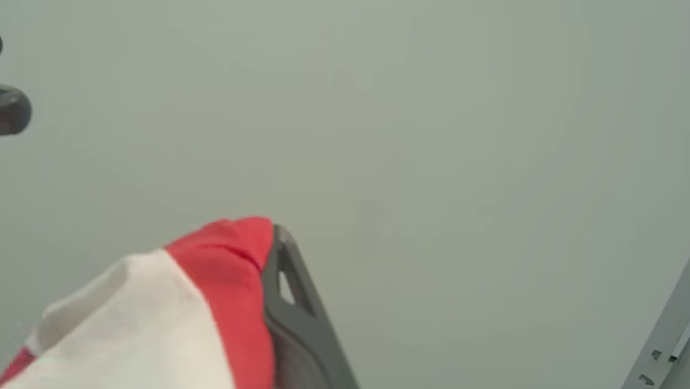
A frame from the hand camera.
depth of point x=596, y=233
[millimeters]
about 578mm
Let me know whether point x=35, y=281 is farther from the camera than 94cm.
no
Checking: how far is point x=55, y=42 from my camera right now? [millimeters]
about 541mm
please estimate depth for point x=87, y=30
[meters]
about 0.536m
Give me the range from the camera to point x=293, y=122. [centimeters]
about 55.6cm
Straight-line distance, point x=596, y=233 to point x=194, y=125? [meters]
about 0.440m
